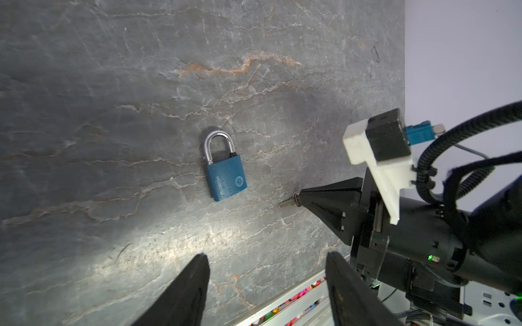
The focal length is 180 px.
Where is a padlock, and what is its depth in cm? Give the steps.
Location: (226, 179)
Opposite edges: (214, 129), (230, 196)
Apparent size = √((230 − 214)² + (196 − 129)²) = 69 px
Physical size ≈ 6.4 cm
Depth = focal length × physical size / apparent size = 180 × 6.4 / 69 = 16.7 cm
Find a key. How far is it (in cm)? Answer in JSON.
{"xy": [287, 201], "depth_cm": 25.2}
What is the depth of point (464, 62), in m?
0.523
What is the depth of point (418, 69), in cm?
58.3
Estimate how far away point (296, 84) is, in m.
0.265
